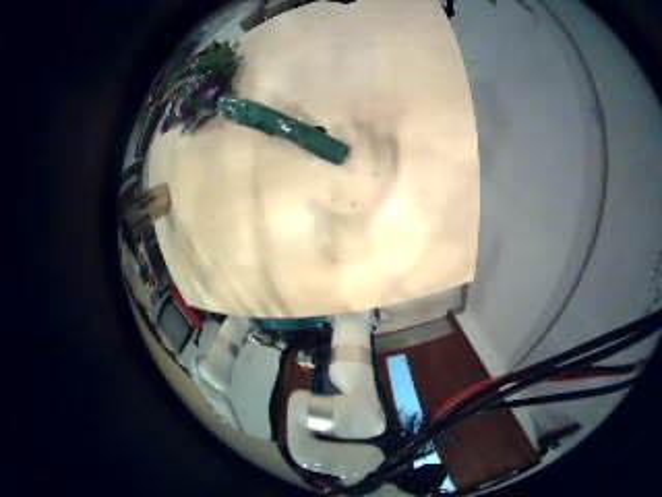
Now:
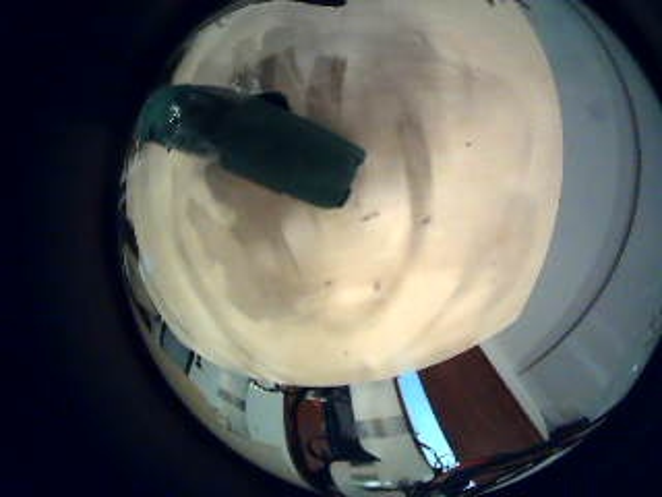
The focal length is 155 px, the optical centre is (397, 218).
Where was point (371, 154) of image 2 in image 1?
[354, 151]
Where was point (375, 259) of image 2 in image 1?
[354, 190]
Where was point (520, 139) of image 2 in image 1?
[424, 141]
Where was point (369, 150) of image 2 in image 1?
[353, 149]
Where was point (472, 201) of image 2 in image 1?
[395, 169]
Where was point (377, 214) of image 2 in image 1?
[355, 171]
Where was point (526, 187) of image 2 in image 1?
[432, 164]
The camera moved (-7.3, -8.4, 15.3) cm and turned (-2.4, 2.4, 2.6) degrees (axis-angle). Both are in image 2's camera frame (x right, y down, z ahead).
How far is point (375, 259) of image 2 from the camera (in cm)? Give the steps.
In image 1: (354, 190)
Lens distortion: small
With the camera's turn undone = (354, 190) rotated by (2.4, -2.4, -2.6) degrees = (345, 185)
Parallax in y = 185 - 259 = -74 px
Pixels from centre = 185 - 218 = -33 px
Depth = (focal length × move down - pixels from centre × move ahead) / parallax = (155 × (-8.4) - (-33) × 15.3) / (-74) = (-1302 - (-504.9)) / (-74) = -797.1 / (-74) = 10.8 cm
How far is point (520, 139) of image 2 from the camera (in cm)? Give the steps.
In image 1: (424, 141)
Lens distortion: too large to triangulate
Depth by eye ≈ 10.0 cm
